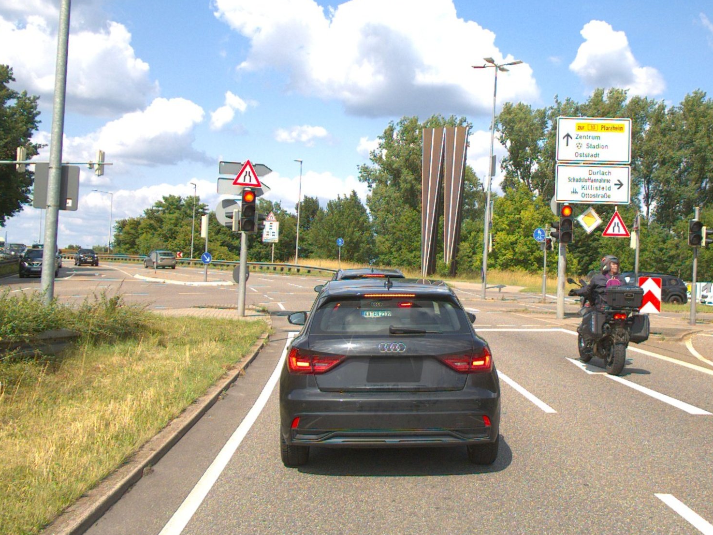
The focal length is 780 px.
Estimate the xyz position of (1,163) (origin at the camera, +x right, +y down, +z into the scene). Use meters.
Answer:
(-19.18, -5.37, 43.32)

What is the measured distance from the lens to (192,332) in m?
15.6

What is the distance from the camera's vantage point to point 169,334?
1451 centimetres

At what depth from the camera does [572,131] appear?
23.3 m

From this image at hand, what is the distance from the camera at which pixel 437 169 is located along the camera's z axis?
211 ft

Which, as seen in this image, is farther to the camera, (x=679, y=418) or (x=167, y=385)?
(x=167, y=385)

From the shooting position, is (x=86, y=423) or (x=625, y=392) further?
(x=625, y=392)

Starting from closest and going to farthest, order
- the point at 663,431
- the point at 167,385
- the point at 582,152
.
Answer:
the point at 663,431 < the point at 167,385 < the point at 582,152

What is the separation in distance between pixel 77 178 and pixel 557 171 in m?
15.9

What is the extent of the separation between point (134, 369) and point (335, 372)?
5.02 meters

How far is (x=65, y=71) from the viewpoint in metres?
11.0

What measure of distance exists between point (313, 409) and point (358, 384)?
1.22 feet

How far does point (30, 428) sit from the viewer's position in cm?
639

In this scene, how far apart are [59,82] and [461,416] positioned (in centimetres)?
797

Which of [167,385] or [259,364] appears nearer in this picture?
[167,385]

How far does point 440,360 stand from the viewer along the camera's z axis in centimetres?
586

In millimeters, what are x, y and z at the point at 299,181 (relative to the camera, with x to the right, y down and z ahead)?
(-4327, -6295, 60510)

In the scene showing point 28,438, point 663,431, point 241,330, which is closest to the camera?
point 28,438

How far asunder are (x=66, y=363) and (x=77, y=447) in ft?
13.6

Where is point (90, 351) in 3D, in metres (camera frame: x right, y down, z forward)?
(-3.58, 1.08, 10.72)

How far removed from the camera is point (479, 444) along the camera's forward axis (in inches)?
226

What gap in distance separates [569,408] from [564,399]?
0.56 meters

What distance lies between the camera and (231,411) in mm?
8425
